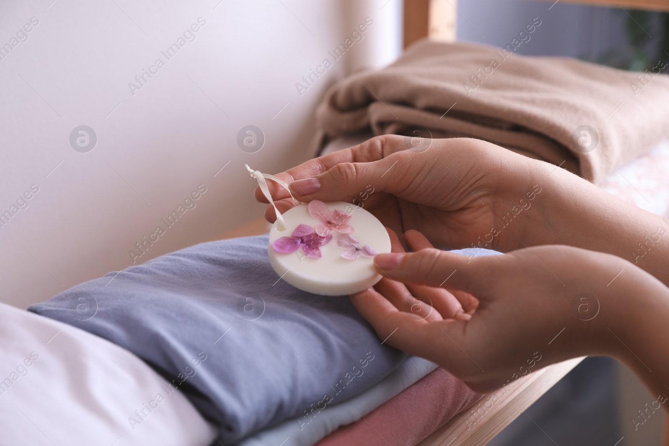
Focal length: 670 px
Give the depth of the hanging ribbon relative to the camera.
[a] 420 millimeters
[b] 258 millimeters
a
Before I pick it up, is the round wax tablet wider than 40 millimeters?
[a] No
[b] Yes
b
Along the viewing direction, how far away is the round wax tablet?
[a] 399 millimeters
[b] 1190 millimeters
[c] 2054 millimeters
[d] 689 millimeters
a
